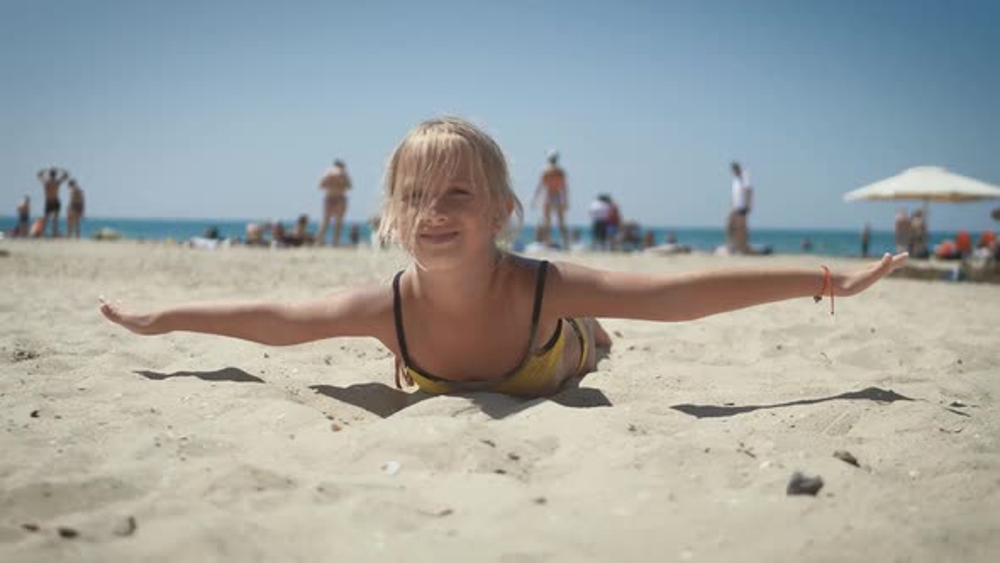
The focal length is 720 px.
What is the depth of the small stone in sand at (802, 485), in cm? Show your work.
Edges: (786, 484), (824, 484)
Actual size ≈ 9.6 cm
Size in the image = 824 - 786 = 38 px
Distance from the camera = focal length * actual size / size in the image = 720 * 9.6 / 38 = 181.9 cm
